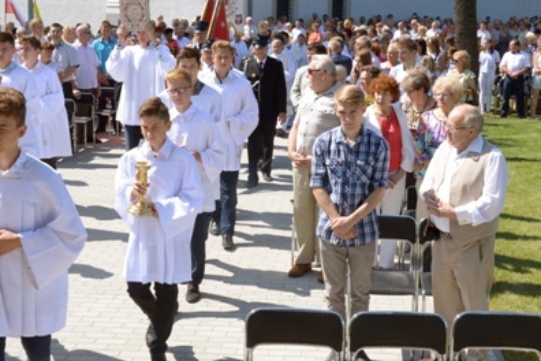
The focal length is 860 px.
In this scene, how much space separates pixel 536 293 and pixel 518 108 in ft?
46.5

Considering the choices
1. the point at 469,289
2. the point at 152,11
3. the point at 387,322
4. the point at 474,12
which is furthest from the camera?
the point at 152,11

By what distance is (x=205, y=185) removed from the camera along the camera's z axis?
8187 millimetres

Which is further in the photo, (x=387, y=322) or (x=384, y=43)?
(x=384, y=43)

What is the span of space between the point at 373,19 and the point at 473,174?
2432 centimetres

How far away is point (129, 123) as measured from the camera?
11.9 meters

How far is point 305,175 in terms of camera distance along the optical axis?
868cm

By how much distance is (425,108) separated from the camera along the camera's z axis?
8.64 metres

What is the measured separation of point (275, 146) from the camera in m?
16.9

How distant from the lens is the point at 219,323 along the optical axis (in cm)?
765

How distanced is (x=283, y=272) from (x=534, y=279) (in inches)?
103

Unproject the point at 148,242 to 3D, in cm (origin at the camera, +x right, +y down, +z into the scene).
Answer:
(-88, 45, 630)

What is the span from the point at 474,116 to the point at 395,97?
2069 mm

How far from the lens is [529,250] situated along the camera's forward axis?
9972 millimetres

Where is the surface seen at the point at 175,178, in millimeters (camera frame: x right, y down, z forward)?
(-689, -16, 6313)

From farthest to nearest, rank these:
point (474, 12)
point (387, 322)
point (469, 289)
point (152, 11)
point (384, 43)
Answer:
point (152, 11)
point (384, 43)
point (474, 12)
point (469, 289)
point (387, 322)

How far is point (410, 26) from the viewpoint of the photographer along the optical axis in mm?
27627

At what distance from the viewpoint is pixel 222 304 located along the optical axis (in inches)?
321

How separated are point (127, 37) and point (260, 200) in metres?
6.34

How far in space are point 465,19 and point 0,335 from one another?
11.6 meters

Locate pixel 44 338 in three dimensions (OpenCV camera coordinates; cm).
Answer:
(-138, 96, 538)

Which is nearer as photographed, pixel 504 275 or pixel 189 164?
pixel 189 164

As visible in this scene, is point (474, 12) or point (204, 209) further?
point (474, 12)
